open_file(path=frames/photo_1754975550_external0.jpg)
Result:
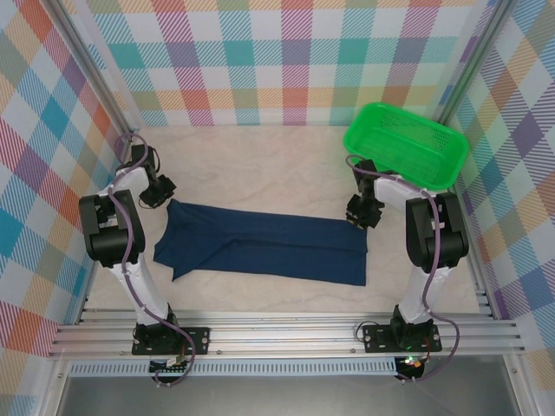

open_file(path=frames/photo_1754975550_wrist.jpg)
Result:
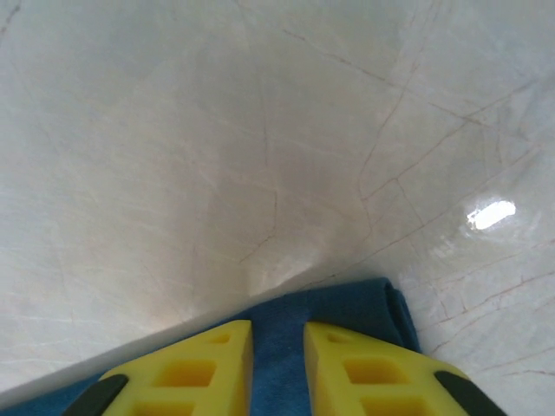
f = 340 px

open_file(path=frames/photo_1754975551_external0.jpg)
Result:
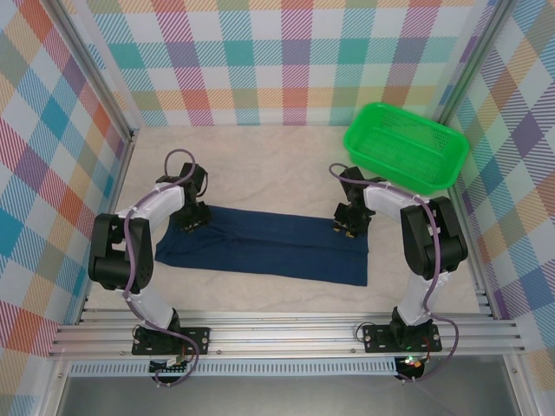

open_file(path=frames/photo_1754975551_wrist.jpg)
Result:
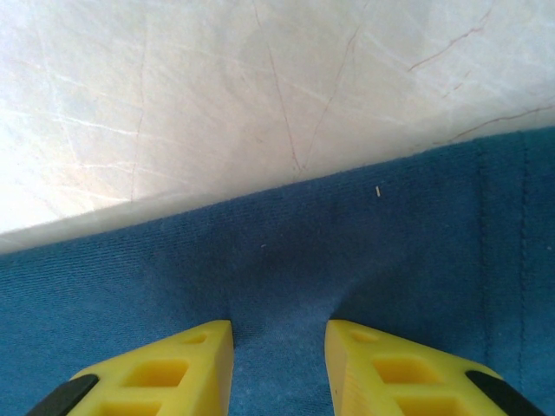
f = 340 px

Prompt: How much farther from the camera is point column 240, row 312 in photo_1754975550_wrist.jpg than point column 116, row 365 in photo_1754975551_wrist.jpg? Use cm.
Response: 2.8

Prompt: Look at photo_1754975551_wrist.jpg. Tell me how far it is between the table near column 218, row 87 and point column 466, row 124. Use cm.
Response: 5.0

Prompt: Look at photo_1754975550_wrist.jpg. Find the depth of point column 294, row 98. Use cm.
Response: 7.0

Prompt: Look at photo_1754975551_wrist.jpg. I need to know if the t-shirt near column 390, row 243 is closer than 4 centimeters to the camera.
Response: no

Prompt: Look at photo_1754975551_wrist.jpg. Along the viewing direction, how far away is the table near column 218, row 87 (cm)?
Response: 7.0

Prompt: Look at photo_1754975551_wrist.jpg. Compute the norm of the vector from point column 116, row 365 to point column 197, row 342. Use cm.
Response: 1.8

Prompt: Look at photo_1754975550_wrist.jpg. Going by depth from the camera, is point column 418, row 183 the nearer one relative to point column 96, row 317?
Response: yes

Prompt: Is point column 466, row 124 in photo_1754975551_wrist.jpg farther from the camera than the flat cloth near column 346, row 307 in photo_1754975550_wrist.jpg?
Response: no

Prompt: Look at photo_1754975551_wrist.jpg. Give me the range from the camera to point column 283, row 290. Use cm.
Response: 8.6

